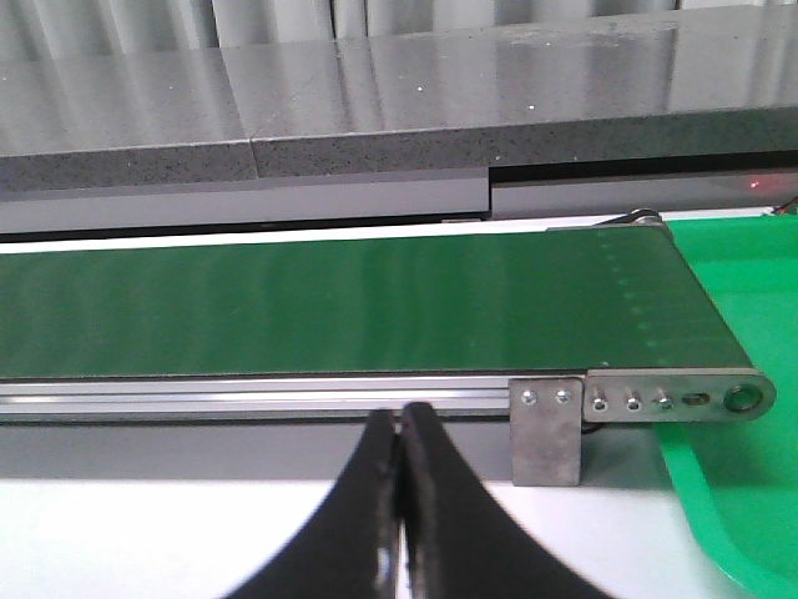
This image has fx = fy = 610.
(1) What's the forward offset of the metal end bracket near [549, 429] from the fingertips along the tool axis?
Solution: 156 millimetres
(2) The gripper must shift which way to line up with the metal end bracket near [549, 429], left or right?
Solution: Right
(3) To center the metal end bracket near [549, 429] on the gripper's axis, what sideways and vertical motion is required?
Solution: Right: 70 millimetres, down: 98 millimetres
